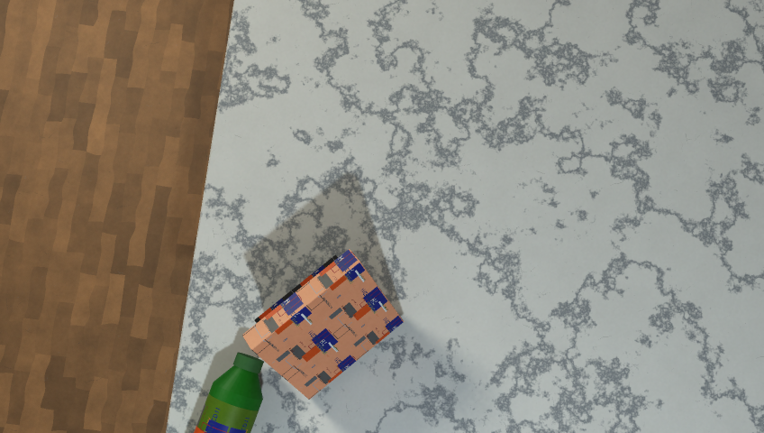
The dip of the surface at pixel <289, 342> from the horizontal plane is 57°.
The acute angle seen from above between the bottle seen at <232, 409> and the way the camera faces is 19°.
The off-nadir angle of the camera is 8°.
